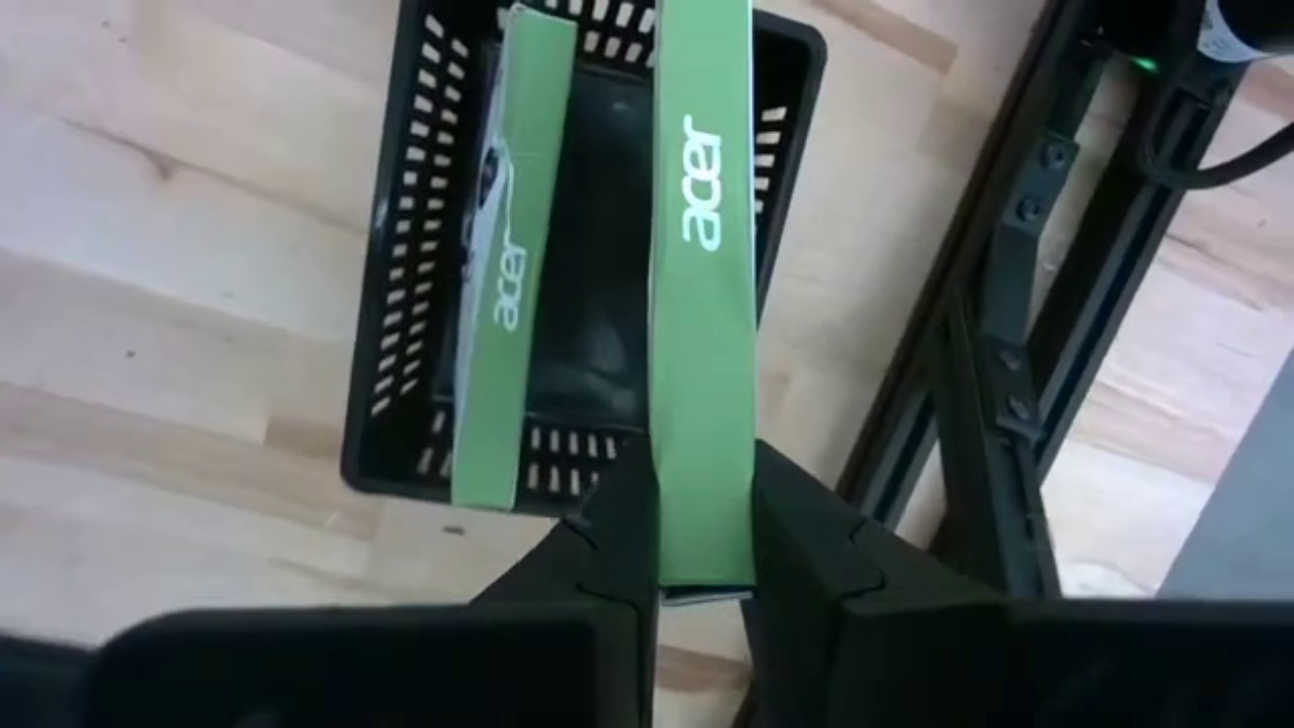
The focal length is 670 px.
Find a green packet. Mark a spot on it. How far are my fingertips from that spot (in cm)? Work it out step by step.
Where the fingertips would meet: at (709, 478), depth ≈ 10.9 cm
Green packet: at (702, 219), depth ≈ 10.1 cm
Forward = object depth − fingertip depth = 10.1 − 10.9 = -0.8 cm
Right of the fingertips ≈ -0.2 cm
Down from the fingertips ≈ -4.1 cm
Distance = √(forward² + right² + down²) = √((-0.8)² + (-0.2)² + (-4.1)²) = 4.2 cm
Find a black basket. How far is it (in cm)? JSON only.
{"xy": [587, 397], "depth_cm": 24.8}
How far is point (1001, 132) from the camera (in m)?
0.250
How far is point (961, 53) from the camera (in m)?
0.243
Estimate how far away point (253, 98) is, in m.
0.212
